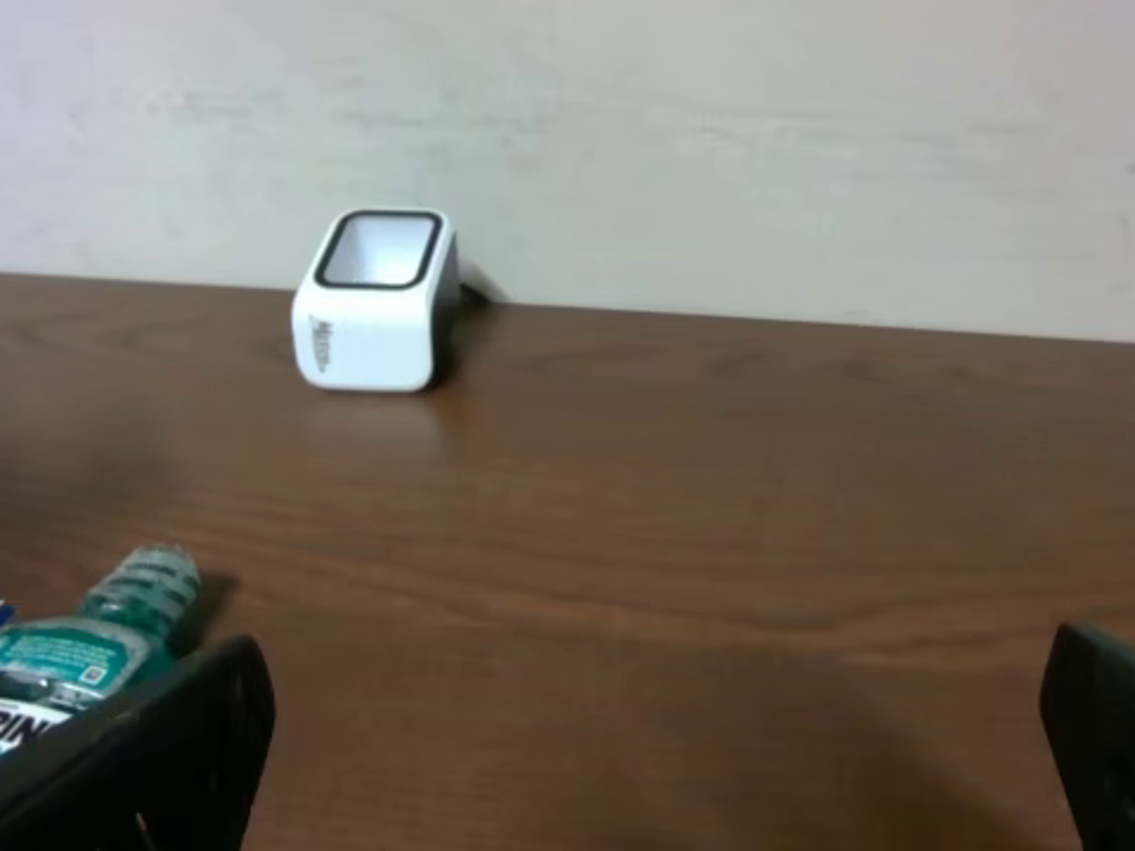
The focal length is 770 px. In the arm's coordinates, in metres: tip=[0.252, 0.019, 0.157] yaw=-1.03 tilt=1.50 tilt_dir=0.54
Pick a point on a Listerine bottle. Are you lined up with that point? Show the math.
Listerine bottle: pixel (53, 663)
Going straight down, the gripper lands: below the image
Error right in the image ≈ -0.191 m
Error up in the image ≈ 0.110 m
Image right, in the arm's axes = (cos(yaw), sin(yaw)) = (cos(-1.03), sin(-1.03)) = (0.515, -0.857)
Image up, in the arm's axes = (-sin(yaw), cos(yaw)) = (0.857, 0.515)
Move = error right × image right + error up × image up = -0.191 × (0.515, -0.857) + 0.110 × (0.857, 0.515) = (-0.004, 0.220) m
Target = tip + move = (0.252, 0.019) + (-0.004, 0.220) = (0.248, 0.239) m
Distance to move = √((-0.004)² + 0.220²) = 0.220 m
Lined up (within 0.02 m)? 0.220 ≥ 0.02, so no
